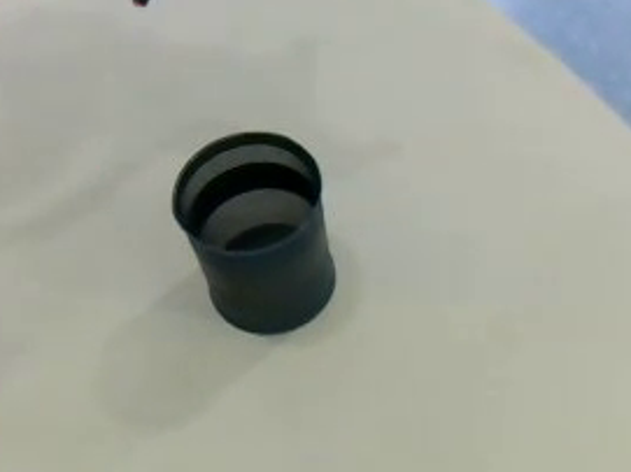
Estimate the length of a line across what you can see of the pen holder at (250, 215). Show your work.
Physical size: about 12.0 cm
Opposite edges: (223, 138), (303, 321)
Size in pixels = sqrt((303 - 223)^2 + (321 - 138)^2) = 200 px
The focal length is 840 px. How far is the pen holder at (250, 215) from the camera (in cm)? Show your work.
Depth = focal length * physical size / size in pixels = 840 * 12.0 / 200 = 50.4 cm
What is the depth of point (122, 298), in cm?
55.1
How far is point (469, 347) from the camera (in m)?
0.500
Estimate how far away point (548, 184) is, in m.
0.539
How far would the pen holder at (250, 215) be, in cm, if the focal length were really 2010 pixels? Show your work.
Depth = focal length * physical size / size in pixels = 2010 * 12.0 / 200 = 120.6 cm
